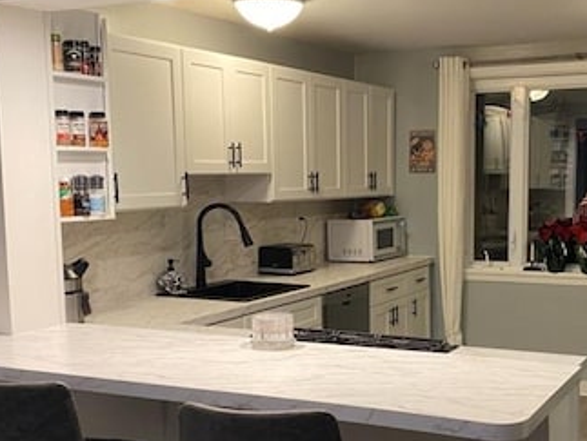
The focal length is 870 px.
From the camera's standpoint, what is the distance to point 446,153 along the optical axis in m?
5.79

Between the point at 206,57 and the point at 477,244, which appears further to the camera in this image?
the point at 477,244

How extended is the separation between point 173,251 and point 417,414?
2976mm

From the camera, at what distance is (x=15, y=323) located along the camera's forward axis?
3.03 metres

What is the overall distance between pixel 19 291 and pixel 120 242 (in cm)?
131

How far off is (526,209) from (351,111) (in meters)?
1.37

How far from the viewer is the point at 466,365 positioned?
2329 millimetres

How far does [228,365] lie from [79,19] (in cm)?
171

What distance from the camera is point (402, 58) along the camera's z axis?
6.07 m

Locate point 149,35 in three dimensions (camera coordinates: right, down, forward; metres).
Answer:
(-0.66, -0.87, 4.31)

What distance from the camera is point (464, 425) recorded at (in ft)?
5.88

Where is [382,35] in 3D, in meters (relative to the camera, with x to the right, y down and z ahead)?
(0.55, -1.12, 5.38)

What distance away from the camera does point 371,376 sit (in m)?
2.24

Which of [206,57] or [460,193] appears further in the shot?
[460,193]

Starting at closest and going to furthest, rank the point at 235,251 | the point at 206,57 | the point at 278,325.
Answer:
the point at 278,325, the point at 206,57, the point at 235,251

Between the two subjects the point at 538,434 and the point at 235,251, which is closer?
the point at 538,434

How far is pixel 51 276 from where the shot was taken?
10.4ft

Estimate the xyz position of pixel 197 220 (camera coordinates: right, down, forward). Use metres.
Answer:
(-0.51, 0.00, 4.81)

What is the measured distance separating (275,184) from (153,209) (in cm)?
77

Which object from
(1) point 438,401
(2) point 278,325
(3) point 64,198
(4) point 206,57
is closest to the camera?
(1) point 438,401

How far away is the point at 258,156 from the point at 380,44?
4.97ft

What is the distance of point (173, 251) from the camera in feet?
15.4

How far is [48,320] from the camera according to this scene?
3.16 metres
